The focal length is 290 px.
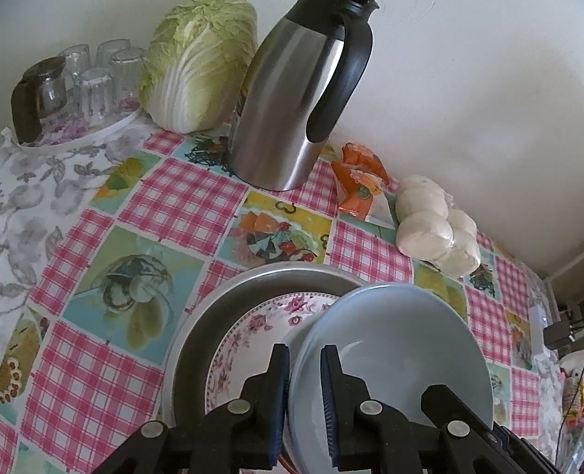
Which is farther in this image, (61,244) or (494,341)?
(494,341)

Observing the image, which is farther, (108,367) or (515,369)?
(515,369)

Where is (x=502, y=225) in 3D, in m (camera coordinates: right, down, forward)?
(0.498, -0.046, 0.545)

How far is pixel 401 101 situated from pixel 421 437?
0.501 meters

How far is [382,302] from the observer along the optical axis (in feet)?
0.433

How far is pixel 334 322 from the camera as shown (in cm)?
12.0

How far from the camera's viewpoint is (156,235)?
0.281 meters

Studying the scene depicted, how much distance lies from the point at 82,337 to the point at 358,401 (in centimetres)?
24.6

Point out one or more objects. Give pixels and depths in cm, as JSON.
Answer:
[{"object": "pale blue bowl", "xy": [396, 363], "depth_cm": 13.9}, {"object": "cabbage", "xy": [201, 58], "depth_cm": 27.2}, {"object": "pink floral plate", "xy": [252, 345], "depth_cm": 21.0}, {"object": "orange packet", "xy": [359, 178], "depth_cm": 38.2}, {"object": "grey metal pan", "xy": [197, 340], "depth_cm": 18.0}, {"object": "steel thermos jug", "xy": [299, 104], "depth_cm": 28.8}]

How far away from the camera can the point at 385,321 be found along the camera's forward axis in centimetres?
13.7

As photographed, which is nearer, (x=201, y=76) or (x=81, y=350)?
(x=81, y=350)

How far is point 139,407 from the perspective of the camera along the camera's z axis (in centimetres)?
18.2

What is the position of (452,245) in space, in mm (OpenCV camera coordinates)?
(223, 6, 352)

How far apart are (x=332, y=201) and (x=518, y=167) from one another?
1.381ft

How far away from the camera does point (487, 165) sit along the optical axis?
1.522 feet

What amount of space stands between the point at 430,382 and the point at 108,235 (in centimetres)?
31.8

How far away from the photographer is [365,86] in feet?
1.412

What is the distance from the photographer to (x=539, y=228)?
51.3 centimetres
